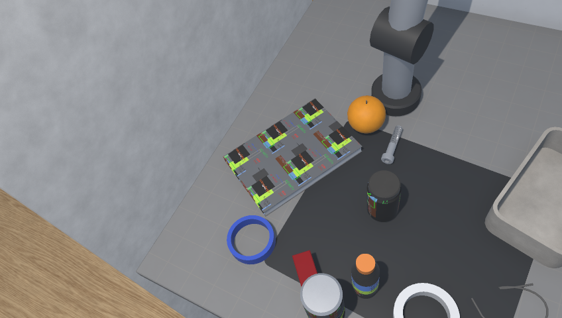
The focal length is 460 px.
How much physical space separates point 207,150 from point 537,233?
72.0cm

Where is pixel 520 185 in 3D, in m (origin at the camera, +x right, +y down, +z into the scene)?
(0.458, 0.051, 0.872)

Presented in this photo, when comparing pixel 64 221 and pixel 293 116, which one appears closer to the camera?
pixel 64 221

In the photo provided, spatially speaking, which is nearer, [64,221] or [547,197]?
[64,221]

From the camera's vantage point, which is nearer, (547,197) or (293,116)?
(547,197)

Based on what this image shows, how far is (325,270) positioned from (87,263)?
1.381 meters

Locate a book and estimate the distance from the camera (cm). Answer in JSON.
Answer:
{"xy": [291, 156], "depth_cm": 96.6}

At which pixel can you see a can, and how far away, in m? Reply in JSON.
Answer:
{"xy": [323, 297], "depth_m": 0.701}

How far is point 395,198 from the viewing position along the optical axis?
2.643ft

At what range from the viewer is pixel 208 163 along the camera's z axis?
1.012 meters

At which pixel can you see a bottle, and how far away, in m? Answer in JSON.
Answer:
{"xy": [365, 276], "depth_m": 0.724}

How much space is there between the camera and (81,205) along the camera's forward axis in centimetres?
79.1

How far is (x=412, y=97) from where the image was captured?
0.979 m

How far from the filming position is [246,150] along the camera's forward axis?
0.991m

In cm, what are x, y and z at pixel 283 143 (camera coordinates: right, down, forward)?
(0.5, -3.4, 98.6)

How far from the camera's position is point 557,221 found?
0.825 metres

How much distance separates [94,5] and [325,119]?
51.5 centimetres

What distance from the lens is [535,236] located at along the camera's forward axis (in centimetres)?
75.7

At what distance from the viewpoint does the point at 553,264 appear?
776mm

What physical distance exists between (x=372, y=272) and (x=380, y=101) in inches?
16.16
